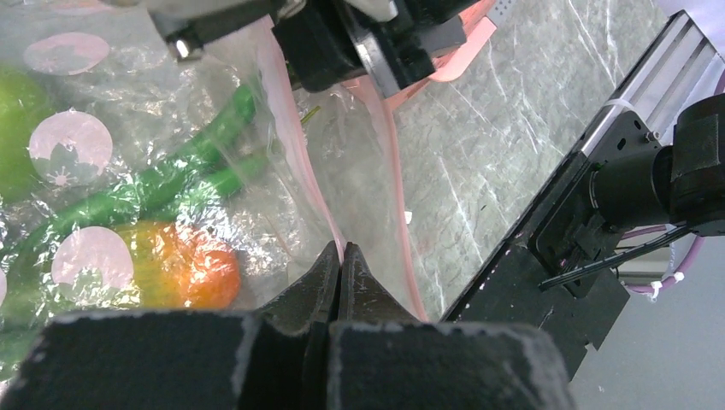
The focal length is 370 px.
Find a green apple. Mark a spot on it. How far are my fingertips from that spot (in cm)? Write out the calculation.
Where the fingertips would meet: pixel (346, 250), depth ≈ 14.9 cm
Green apple: pixel (26, 108), depth ≈ 20.1 cm
Ahead = object depth - fingertip depth = 20.1 - 14.9 = 5.2 cm
Right of the fingertips ≈ -17.9 cm
Down from the fingertips ≈ -7.2 cm
Total distance = sqrt(ahead^2 + right^2 + down^2) = sqrt(5.2^2 + (-17.9)^2 + (-7.2)^2) = 20.0 cm
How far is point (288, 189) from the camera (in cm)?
25.2
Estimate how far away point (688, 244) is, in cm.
37.7
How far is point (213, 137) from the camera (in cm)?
24.2
